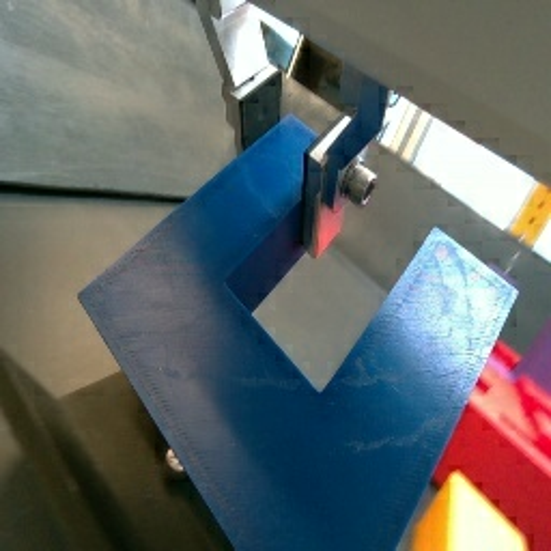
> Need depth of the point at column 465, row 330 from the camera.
It's 10.1 cm away.
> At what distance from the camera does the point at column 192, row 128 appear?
39.9 cm from the camera.
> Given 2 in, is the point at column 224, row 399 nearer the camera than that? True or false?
false
